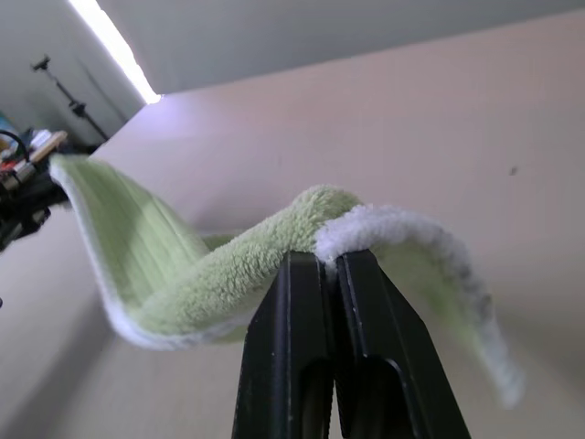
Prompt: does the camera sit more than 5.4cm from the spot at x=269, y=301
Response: yes

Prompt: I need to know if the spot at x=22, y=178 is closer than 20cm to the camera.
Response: no

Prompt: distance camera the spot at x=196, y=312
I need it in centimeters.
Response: 12.1cm or so.

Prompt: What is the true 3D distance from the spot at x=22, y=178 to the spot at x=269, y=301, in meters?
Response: I get 0.380m.

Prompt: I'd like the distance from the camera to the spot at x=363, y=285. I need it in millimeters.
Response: About 72mm.

